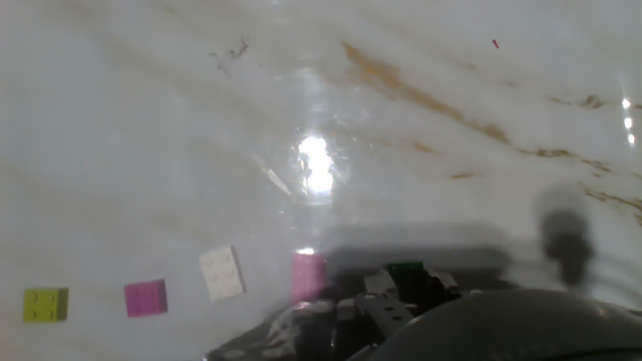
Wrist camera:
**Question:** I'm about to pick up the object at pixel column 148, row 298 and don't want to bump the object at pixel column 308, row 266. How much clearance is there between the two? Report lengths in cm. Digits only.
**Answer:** 6.1

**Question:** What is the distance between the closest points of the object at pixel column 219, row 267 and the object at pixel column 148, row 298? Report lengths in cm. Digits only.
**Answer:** 2.1

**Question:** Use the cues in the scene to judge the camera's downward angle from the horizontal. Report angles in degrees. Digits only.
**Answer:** 87

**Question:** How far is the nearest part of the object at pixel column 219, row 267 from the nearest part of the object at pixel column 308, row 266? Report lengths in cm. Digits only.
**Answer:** 2.3

